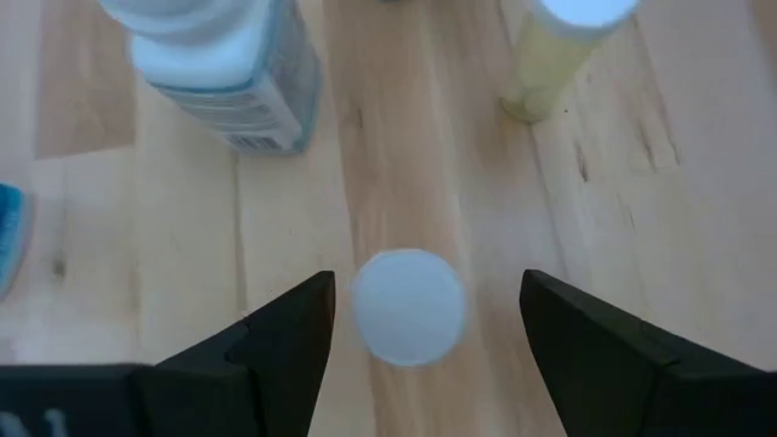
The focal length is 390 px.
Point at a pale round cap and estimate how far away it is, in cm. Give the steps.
Position in the image: (408, 289)
Edge pixels: (404, 250), (415, 364)
Span in pixels = sqrt((415 - 404)**2 + (364 - 250)**2) = 115 px
True span ~ 2.7 cm
Distance = focal length * true span / span in pixels = 390 * 2.7 / 115 = 9.2 cm
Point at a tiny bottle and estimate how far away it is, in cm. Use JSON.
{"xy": [567, 24], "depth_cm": 10.5}
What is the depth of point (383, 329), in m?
0.093
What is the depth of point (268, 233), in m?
0.160
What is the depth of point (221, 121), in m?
0.135
